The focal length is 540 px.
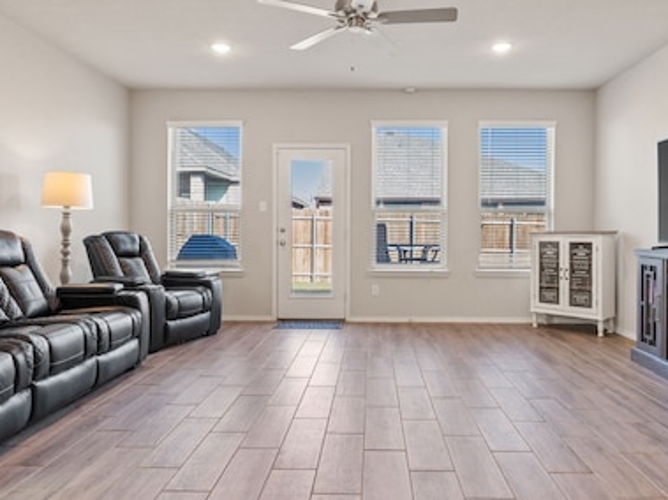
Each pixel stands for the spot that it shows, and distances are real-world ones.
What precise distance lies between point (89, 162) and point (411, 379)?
3962 mm

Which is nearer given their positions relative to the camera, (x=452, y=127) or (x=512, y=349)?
(x=512, y=349)

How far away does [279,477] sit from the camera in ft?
7.54

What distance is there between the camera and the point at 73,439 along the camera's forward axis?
110 inches

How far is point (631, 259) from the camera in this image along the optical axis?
5.22m

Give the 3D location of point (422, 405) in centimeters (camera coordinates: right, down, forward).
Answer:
(53, 93, 321)

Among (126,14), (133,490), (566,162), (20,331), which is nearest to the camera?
(133,490)

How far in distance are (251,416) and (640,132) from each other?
4431 mm

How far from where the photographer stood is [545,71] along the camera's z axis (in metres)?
5.38

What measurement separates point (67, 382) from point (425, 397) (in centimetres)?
208

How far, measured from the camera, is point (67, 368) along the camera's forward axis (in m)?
3.16

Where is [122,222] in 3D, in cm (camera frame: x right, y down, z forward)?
(-243, -32, 640)

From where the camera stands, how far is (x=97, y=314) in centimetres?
376

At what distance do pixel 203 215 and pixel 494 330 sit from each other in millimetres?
3600

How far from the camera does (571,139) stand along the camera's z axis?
6.11 m

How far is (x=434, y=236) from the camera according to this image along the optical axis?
6.30 m

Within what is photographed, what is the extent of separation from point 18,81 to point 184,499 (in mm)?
3890

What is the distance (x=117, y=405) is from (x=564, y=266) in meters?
4.45

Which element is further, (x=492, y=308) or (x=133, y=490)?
(x=492, y=308)

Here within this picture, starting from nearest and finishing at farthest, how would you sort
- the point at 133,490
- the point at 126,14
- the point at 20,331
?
the point at 133,490
the point at 20,331
the point at 126,14

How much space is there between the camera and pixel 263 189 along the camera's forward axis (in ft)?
20.9

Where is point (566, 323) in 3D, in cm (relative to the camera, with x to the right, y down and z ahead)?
(266, 83, 602)

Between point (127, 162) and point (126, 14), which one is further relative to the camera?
point (127, 162)
